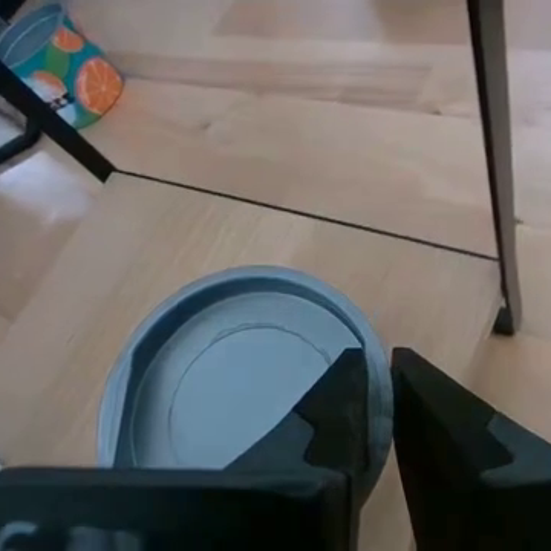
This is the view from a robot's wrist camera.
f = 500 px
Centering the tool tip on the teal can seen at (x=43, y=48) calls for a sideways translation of 196 mm left.
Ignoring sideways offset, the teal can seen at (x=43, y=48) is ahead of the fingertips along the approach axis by 252 mm.
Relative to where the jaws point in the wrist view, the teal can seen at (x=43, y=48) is 89 mm up.
